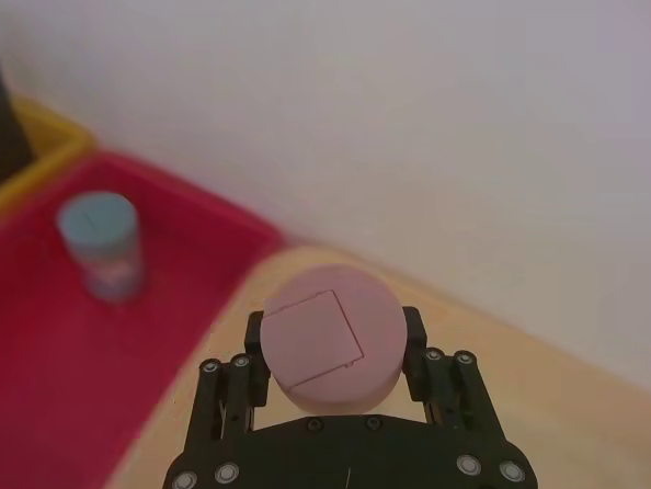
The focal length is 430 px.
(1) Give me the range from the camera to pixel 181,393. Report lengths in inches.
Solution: 9.4 in
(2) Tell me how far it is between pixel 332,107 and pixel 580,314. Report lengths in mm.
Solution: 200 mm
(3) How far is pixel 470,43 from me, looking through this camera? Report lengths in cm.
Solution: 20.2 cm
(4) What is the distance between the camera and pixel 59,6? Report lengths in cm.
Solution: 30.2 cm
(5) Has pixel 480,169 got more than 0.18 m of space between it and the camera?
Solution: Yes
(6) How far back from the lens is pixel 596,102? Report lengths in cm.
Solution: 19.5 cm
